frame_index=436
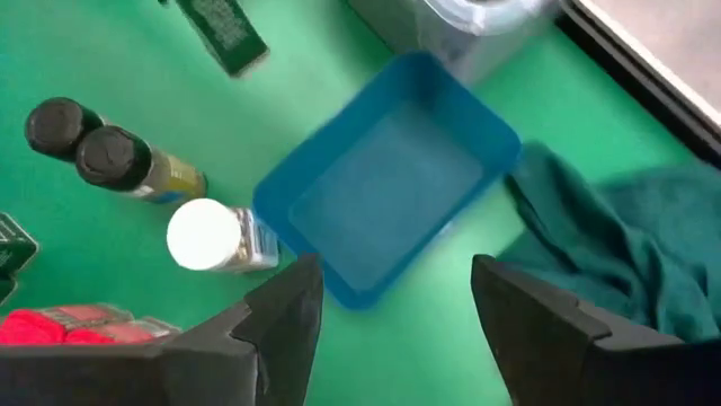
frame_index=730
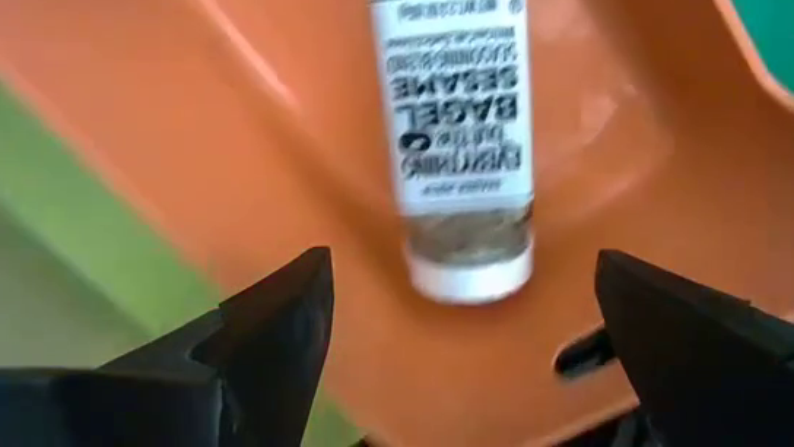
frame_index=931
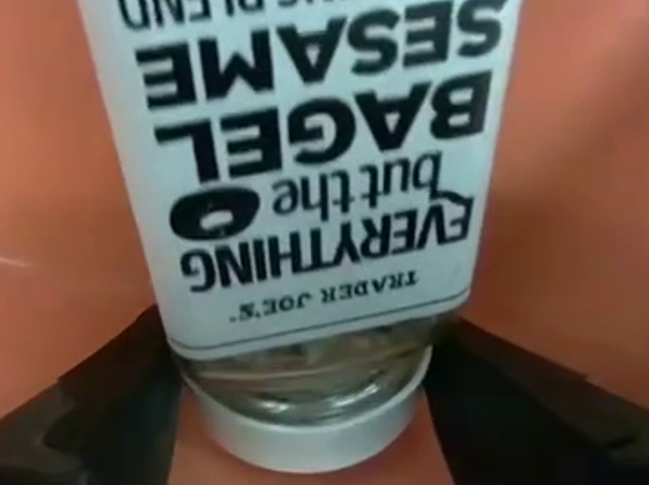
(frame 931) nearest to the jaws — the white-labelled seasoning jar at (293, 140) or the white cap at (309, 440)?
the white cap

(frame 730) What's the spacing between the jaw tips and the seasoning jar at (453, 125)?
around 4.4 cm

